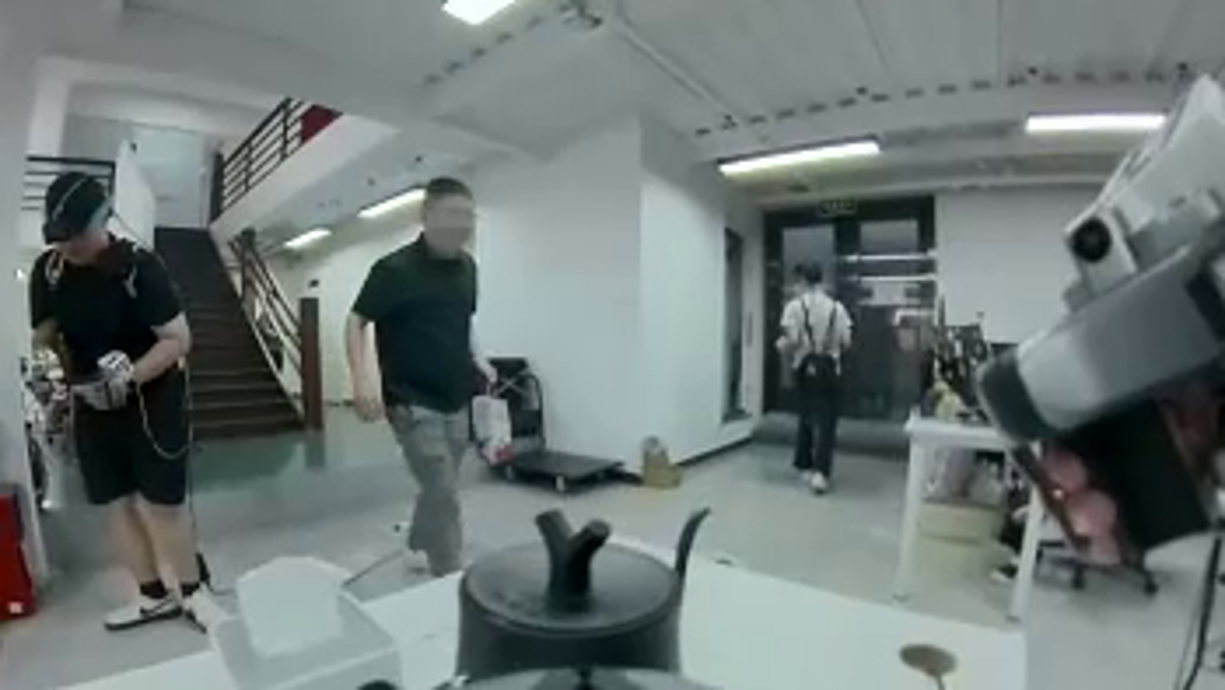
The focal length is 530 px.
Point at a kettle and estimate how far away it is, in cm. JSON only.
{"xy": [561, 607], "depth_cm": 21.0}
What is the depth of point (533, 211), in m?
4.26
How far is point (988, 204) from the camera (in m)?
3.98
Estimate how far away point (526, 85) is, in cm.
317.8
